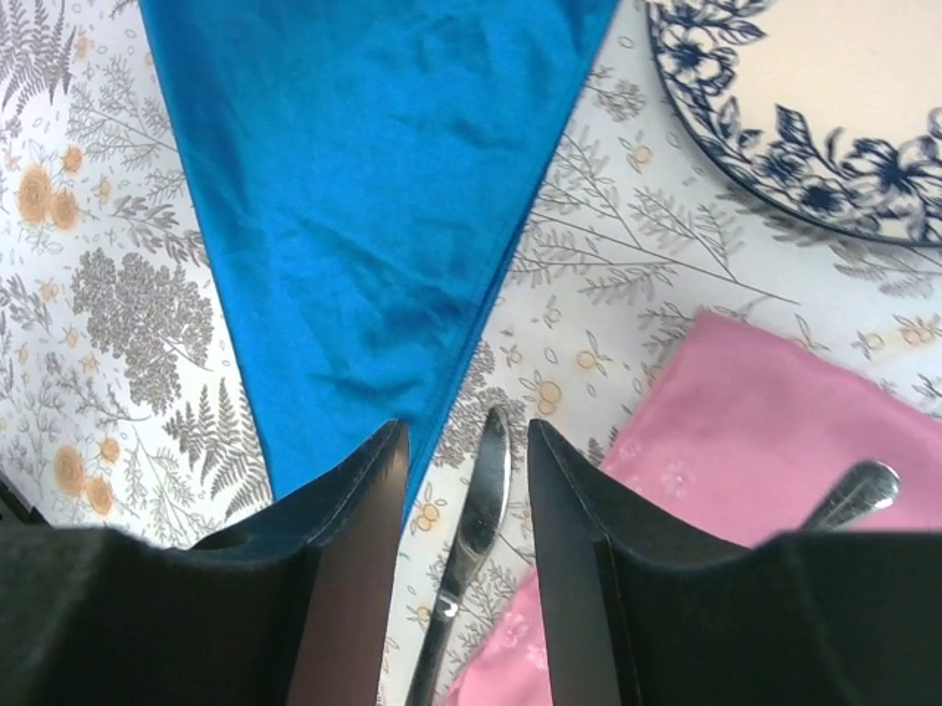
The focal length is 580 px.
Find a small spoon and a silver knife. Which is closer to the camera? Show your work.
Small spoon: at (869, 489), depth ≈ 22.6 cm
Silver knife: at (489, 489), depth ≈ 29.9 cm
Depths: 22.6 < 29.9
Answer: small spoon
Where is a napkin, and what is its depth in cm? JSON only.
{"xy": [751, 425], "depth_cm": 23.8}
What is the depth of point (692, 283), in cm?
25.4
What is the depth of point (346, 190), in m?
0.327
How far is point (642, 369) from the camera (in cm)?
26.5
